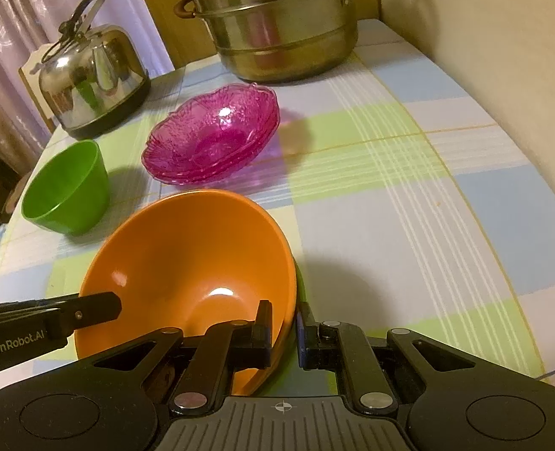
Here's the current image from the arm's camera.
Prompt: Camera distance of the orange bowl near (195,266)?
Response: 0.210 m.

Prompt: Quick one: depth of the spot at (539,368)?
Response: 0.171 m.

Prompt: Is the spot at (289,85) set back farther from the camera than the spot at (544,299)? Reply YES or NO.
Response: YES.

